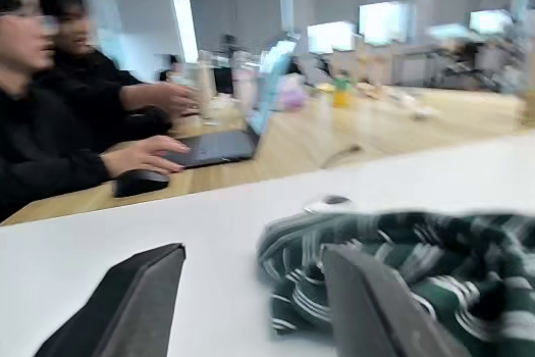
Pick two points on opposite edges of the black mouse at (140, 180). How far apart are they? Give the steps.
Real size ≈ 8.4 cm
Endpoints: (113, 186), (165, 176)
Size in the image = sqrt((165 - 113)^2 + (186 - 176)^2) = 53 px
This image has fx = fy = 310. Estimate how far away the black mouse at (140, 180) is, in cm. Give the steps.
Distance from the camera = focal length * real size / size in the image = 310 * 8.4 / 53 = 49.1 cm
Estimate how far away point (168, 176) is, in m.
0.533
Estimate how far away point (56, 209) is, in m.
0.485
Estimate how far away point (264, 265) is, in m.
0.242
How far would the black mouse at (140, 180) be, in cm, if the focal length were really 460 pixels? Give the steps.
Distance from the camera = focal length * real size / size in the image = 460 * 8.4 / 53 = 72.9 cm
